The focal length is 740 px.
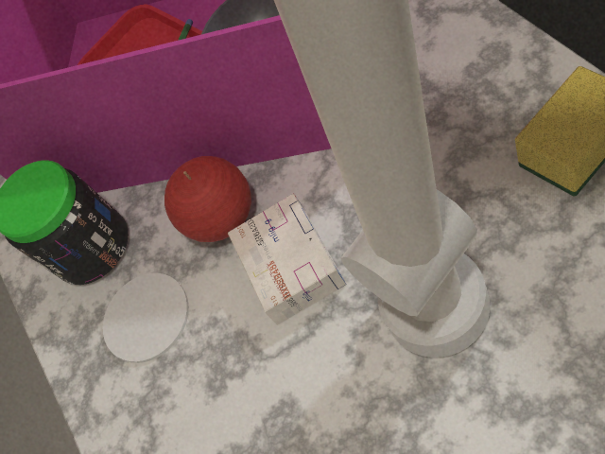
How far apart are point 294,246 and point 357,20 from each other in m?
0.38

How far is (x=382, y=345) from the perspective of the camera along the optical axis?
1.926ft

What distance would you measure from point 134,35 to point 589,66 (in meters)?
0.50

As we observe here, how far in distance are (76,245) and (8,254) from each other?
0.493 ft

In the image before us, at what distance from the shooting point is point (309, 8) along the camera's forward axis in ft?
0.81

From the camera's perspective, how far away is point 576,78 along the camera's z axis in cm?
59.6

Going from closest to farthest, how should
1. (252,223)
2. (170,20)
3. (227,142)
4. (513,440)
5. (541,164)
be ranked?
1. (513,440)
2. (541,164)
3. (252,223)
4. (227,142)
5. (170,20)

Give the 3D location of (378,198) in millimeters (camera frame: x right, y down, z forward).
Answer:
(39, -15, 376)

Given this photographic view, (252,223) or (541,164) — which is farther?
(252,223)

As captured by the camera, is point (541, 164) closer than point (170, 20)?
Yes

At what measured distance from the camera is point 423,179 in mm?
375

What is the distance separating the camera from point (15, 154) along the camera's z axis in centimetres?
70.8

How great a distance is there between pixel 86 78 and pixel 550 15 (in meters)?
0.78

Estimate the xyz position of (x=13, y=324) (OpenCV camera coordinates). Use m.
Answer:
(-0.754, 0.255, 1.939)

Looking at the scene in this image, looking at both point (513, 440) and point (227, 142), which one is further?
point (227, 142)

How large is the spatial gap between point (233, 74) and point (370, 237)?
0.23 meters

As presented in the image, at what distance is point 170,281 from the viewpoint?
0.68 metres

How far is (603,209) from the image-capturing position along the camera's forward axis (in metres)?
0.58

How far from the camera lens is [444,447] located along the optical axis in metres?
0.54

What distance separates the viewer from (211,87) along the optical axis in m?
0.62

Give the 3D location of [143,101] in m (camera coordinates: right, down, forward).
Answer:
(-0.136, -0.107, 0.636)

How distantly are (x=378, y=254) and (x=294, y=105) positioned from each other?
0.22 m

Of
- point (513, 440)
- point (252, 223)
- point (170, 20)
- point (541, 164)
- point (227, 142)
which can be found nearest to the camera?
point (513, 440)
